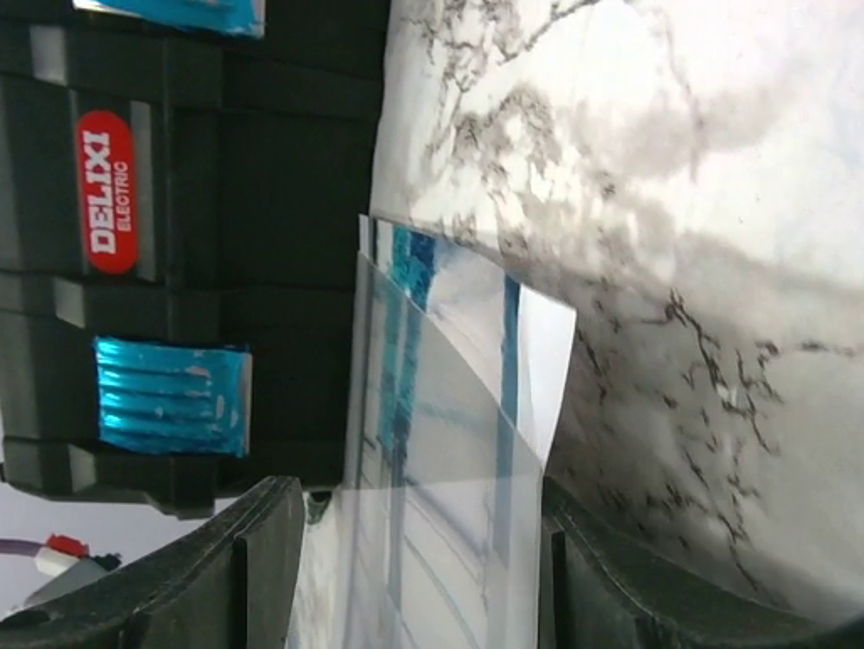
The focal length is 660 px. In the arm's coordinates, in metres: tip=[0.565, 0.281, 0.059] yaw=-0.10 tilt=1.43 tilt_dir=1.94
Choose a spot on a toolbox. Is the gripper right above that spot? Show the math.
Toolbox: at (170, 180)
Where the gripper would land: (560, 488)
Offset right in the picture ≈ -0.180 m
Offset up in the picture ≈ 0.166 m
Picture right, in the arm's axes = (cos(yaw), sin(yaw)) = (cos(-0.10), sin(-0.10)) = (0.995, -0.100)
Picture up, in the arm's axes = (-sin(yaw), cos(yaw)) = (0.100, 0.995)
Move = offset right × picture right + offset up × picture up = -0.180 × (0.995, -0.100) + 0.166 × (0.100, 0.995) = (-0.162, 0.183) m
Goal = tip + move = (0.565, 0.281) + (-0.162, 0.183) = (0.403, 0.464) m
Length of the move = √((-0.162)² + 0.183²) = 0.244 m
Lined up (within 0.02 m)? 0.244 ≥ 0.02, so no
